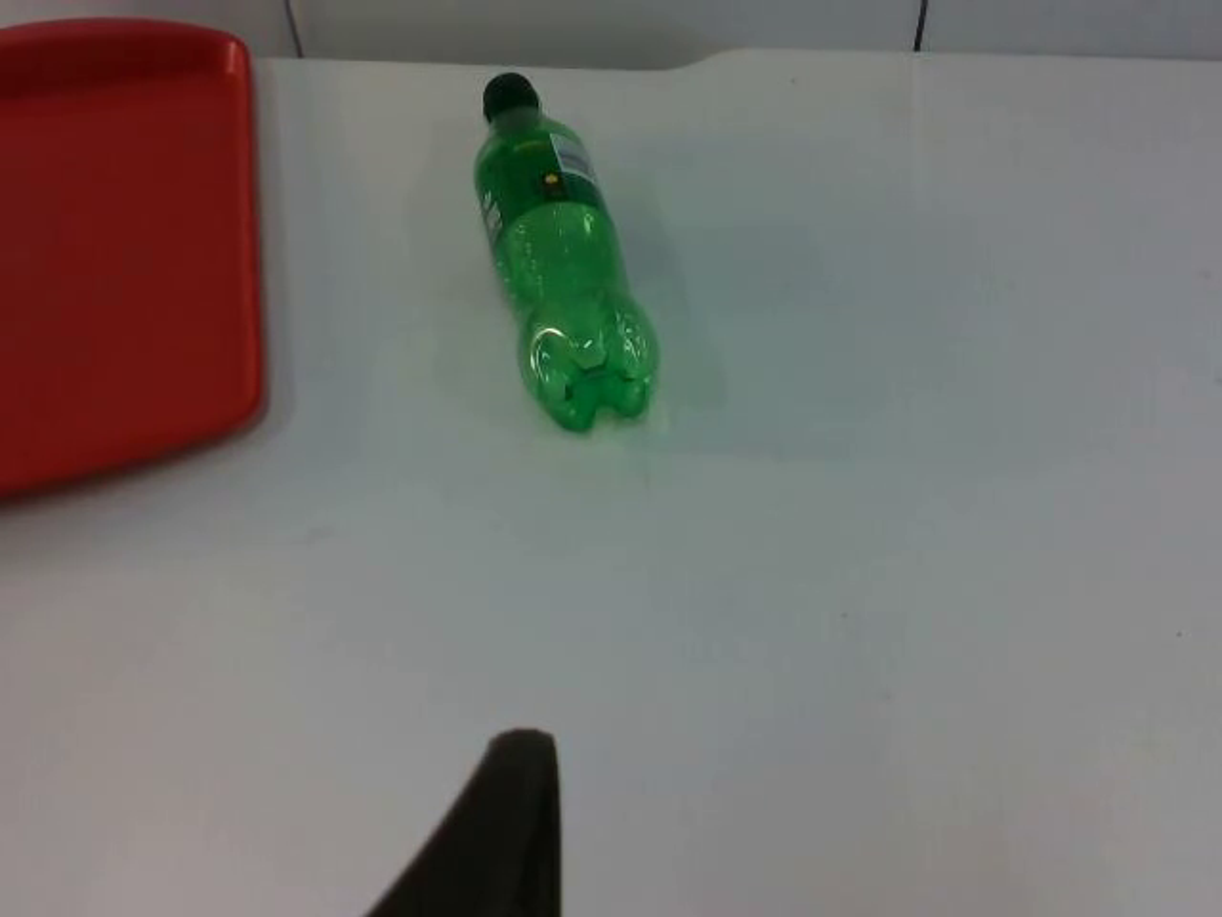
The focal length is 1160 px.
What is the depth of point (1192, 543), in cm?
46.6
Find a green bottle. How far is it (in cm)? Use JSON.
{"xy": [587, 344], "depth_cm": 48.7}
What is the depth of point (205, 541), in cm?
49.1
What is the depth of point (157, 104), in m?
0.712
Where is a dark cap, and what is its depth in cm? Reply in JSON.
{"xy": [506, 90], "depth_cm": 63.8}
